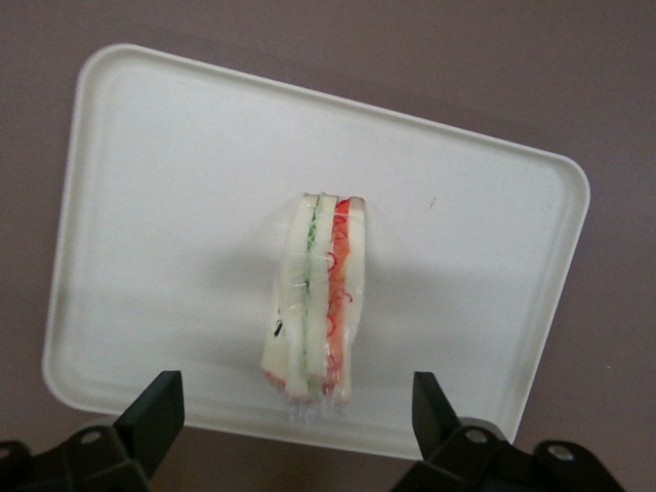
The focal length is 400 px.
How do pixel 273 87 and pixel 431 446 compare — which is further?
pixel 273 87

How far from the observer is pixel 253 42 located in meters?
0.276

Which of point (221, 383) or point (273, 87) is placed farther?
point (221, 383)

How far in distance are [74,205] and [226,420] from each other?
0.652 ft

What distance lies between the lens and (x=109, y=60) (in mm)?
268

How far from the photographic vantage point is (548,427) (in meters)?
0.345

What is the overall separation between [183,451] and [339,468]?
12.9 cm

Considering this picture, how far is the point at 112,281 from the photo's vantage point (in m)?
0.293

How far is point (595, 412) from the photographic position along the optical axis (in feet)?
1.134

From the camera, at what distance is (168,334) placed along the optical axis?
30.2cm

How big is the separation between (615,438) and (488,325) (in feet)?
0.543

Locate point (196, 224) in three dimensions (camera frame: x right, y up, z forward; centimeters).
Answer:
(-9.9, 1.9, 29.1)

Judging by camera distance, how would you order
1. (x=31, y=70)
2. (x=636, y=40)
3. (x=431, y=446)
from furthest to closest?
(x=636, y=40) → (x=31, y=70) → (x=431, y=446)

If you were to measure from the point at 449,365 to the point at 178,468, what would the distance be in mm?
237

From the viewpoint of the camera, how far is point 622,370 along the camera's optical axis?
13.44 inches

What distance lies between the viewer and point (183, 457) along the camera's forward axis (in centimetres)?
32.2

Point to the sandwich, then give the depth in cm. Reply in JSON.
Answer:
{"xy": [319, 296], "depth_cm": 23.9}

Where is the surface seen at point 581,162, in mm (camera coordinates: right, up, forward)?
(196, 70, 309)
